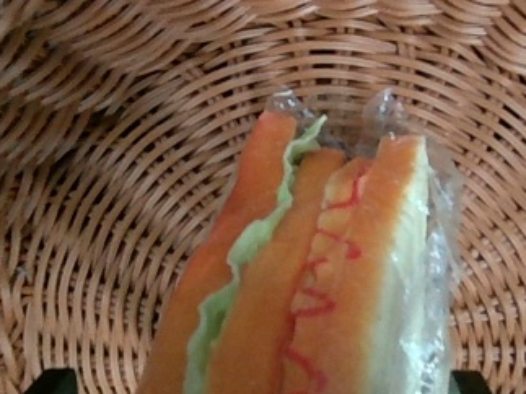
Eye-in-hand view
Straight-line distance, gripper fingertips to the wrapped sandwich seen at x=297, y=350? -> 5.4 cm.
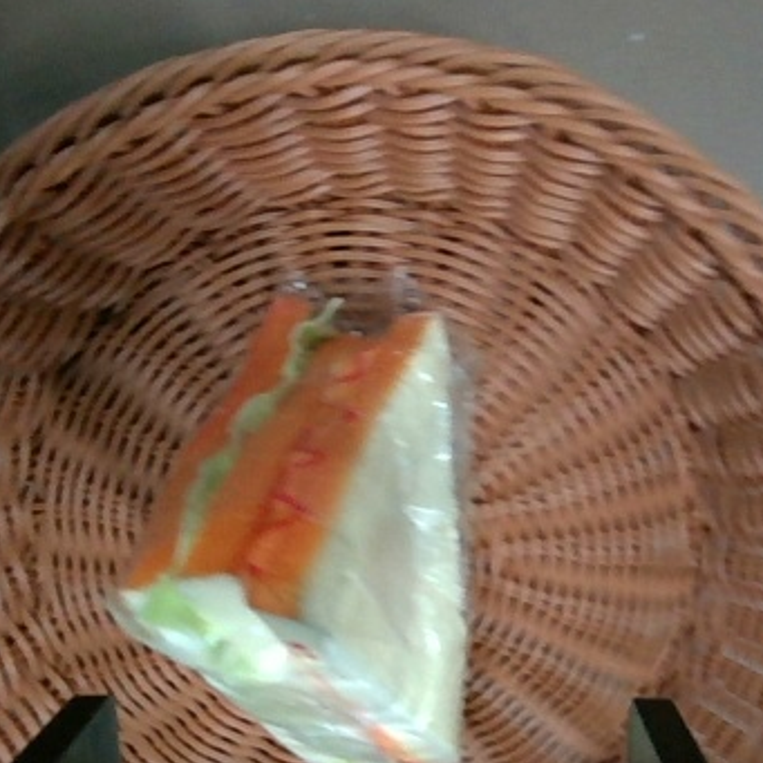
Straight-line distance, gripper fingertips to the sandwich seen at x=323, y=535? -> 3.5 cm.
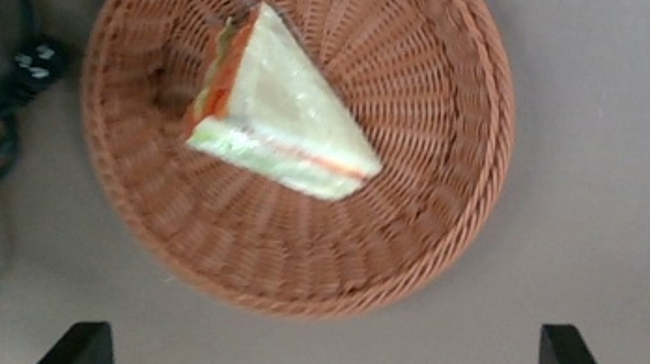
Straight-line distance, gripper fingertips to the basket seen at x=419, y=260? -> 34.9 cm.
